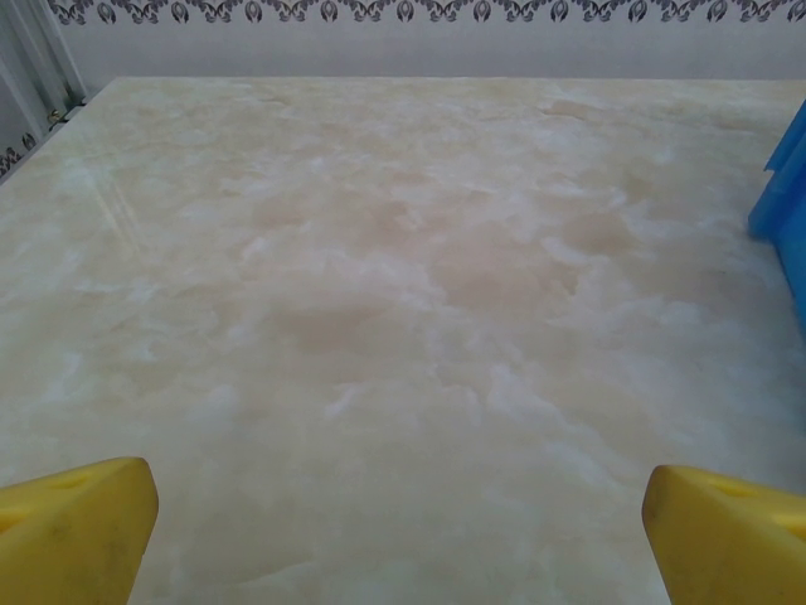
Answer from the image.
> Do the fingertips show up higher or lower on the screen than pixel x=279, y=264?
Lower.
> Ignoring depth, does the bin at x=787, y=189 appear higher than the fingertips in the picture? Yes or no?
Yes.
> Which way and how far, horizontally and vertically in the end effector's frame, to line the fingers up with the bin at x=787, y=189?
Right: 0.184 meters, up: 0.020 meters.
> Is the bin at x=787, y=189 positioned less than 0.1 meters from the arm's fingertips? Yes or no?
No.
